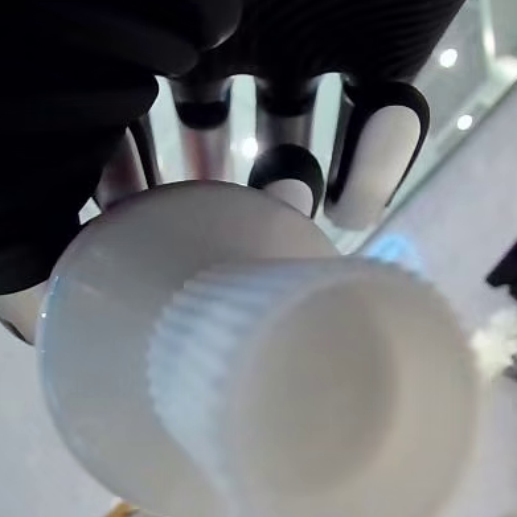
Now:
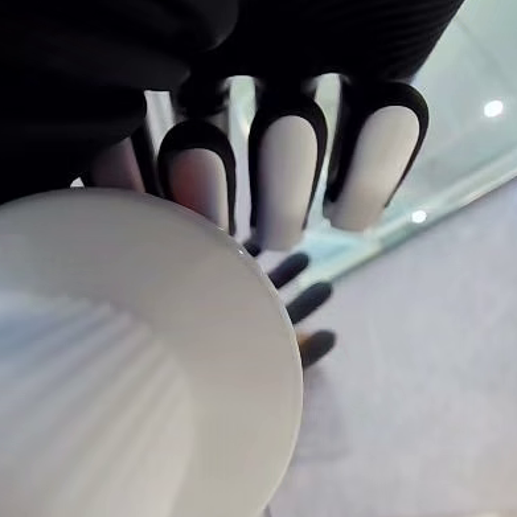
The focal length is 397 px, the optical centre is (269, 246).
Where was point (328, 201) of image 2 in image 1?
on the gripper
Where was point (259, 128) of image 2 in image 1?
on the gripper
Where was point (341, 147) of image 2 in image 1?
on the gripper
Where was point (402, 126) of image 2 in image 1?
on the gripper
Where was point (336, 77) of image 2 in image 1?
on the gripper
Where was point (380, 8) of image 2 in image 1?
on the gripper
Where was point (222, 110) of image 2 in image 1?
on the gripper
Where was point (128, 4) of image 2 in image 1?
on the gripper
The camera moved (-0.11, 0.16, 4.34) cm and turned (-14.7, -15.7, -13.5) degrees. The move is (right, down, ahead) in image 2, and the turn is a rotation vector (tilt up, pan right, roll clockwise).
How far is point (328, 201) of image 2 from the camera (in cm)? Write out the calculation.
Same point in image 1: it moves with the camera, so can't triangulate
Depth by eye ≈ 10.8 cm
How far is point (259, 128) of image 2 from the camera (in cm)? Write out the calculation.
Same point in image 1: it moves with the camera, so can't triangulate
Depth by eye ≈ 8.7 cm
